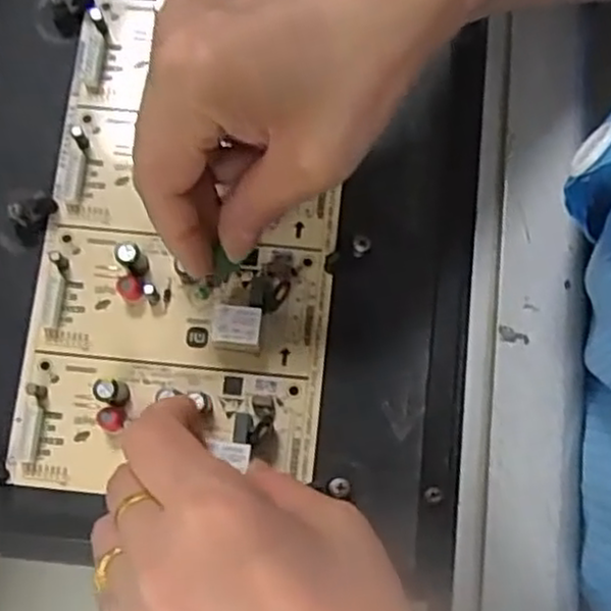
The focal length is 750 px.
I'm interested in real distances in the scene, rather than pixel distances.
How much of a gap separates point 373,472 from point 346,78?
0.152 metres

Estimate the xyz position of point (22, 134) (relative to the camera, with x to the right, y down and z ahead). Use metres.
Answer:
(-0.126, -0.076, 0.344)

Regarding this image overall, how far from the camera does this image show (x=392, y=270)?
32.2 cm

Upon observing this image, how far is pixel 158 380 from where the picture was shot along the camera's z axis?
31.4cm

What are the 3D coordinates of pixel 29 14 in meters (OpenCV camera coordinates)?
(-0.128, -0.133, 0.362)

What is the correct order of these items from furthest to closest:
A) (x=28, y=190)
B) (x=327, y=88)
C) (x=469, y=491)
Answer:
(x=28, y=190) > (x=469, y=491) > (x=327, y=88)

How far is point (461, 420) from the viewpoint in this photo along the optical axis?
0.999 ft

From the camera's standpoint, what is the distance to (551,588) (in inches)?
11.03

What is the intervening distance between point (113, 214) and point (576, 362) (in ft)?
0.673

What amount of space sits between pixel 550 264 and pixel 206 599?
0.198 meters

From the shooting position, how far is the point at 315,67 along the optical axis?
235mm

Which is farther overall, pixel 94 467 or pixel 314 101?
pixel 94 467

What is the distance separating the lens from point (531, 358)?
305mm

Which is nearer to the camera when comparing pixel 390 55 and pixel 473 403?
pixel 390 55

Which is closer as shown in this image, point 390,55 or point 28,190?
point 390,55

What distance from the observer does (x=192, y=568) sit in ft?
0.666

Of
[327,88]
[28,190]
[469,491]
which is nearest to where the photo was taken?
[327,88]

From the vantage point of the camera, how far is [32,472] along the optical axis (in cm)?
30.3

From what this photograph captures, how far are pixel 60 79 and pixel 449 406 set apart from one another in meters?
0.228

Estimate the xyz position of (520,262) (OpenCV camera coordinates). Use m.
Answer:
(0.090, -0.017, 0.317)

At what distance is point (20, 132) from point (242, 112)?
15.1cm

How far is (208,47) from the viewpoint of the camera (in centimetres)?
22.9

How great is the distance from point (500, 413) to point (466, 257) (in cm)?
6.7
